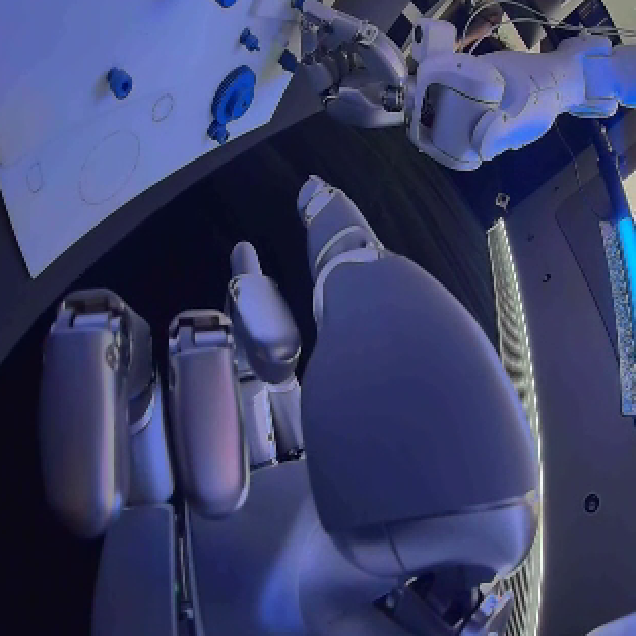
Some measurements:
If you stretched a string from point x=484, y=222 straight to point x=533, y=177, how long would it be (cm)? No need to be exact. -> Between point x=484, y=222 and point x=533, y=177, the distance is 69 cm.
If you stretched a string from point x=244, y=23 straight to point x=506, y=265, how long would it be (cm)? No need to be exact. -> Between point x=244, y=23 and point x=506, y=265, the distance is 252 cm.
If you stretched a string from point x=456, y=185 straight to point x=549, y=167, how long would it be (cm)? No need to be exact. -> Between point x=456, y=185 and point x=549, y=167, the distance is 113 cm.
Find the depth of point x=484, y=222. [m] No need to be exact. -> Point x=484, y=222 is at a depth of 2.54 m.
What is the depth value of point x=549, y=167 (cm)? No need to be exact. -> In this image, the depth of point x=549, y=167 is roughly 209 cm.
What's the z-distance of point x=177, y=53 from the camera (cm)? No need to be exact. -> Along the camera's viewing axis, point x=177, y=53 is 15 cm out.
